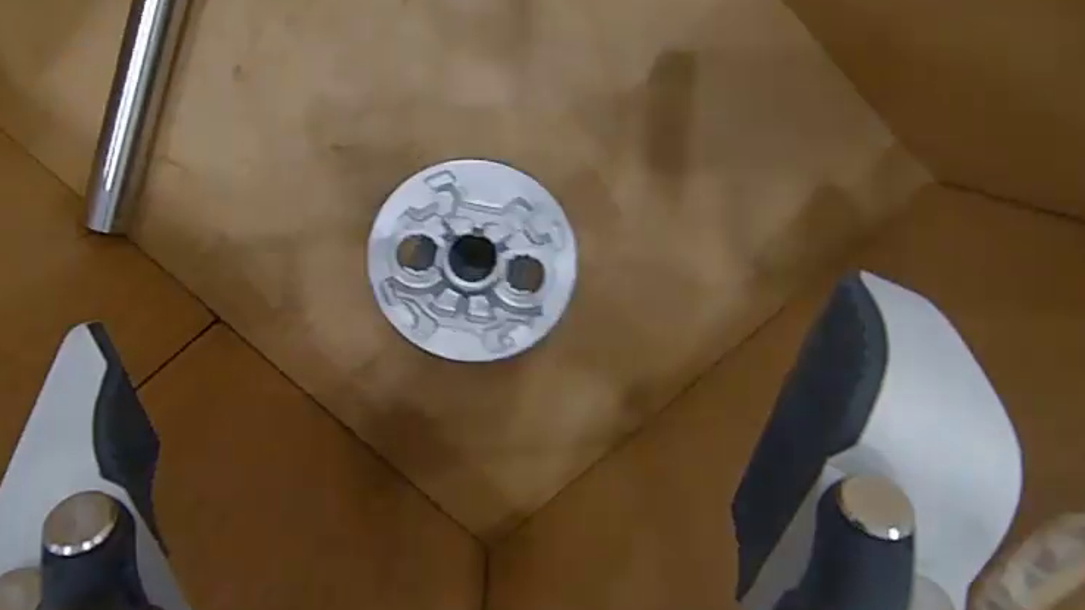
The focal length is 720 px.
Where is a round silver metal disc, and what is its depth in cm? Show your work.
Position in the image: (472, 260)
Endpoints: (368, 260), (575, 260)
Span in the image = 575 - 368 = 207 px
Actual span ≈ 7.4 cm
Distance from the camera = focal length × actual span / span in the image = 720 × 7.4 / 207 = 25.7 cm
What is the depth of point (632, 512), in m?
0.24
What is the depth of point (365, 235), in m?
0.26
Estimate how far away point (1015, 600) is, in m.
0.12
